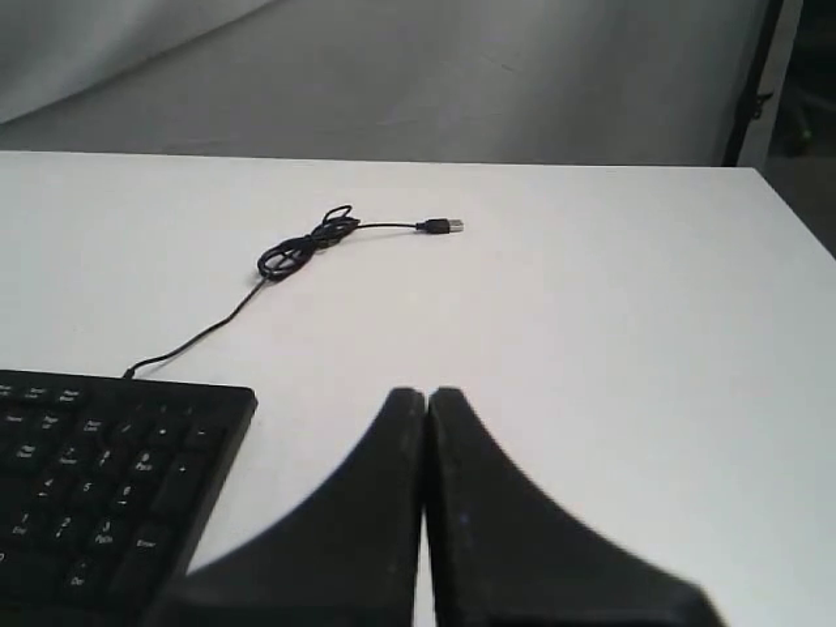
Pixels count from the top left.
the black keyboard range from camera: 10.9 inches
